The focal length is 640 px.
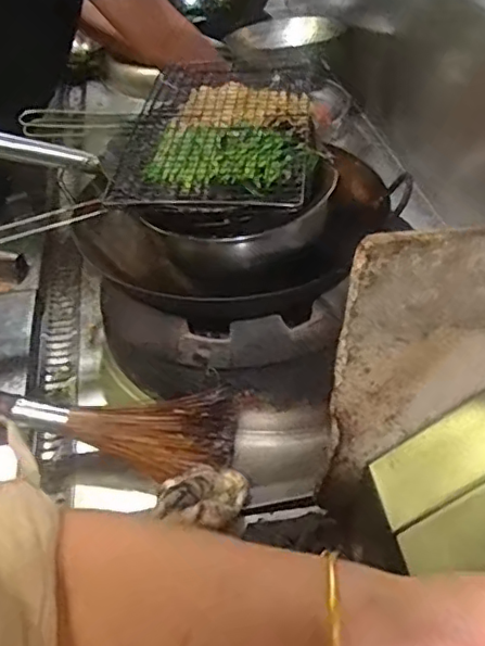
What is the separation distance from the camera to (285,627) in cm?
33.6

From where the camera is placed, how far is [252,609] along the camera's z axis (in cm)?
33.6

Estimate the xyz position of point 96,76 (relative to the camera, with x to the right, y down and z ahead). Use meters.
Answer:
(-0.371, -0.625, 1.582)

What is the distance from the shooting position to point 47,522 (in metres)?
0.308

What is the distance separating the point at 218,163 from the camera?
2.642ft

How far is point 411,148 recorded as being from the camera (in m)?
1.474

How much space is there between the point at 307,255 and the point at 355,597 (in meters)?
0.575

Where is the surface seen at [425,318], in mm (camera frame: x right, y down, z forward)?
(155, -4, 536)

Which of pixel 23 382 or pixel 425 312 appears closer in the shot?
pixel 425 312

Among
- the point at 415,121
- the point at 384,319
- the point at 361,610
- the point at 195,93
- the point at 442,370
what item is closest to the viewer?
the point at 361,610

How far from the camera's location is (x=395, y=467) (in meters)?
0.554

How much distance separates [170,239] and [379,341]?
16.14 inches

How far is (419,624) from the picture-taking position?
0.344 meters

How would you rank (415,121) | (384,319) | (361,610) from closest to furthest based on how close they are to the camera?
(361,610)
(384,319)
(415,121)

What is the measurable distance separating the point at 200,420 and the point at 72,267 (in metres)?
0.390

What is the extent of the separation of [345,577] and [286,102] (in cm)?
67.0

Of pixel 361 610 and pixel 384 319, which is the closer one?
pixel 361 610

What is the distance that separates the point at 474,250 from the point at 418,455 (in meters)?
0.178

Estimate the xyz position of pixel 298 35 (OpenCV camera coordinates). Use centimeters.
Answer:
(13.7, -70.0, 150.2)

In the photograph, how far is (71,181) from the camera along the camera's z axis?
3.774 ft

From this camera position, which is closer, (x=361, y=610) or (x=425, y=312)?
(x=361, y=610)

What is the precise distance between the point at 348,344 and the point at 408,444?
102mm

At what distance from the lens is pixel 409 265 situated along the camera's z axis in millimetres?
495
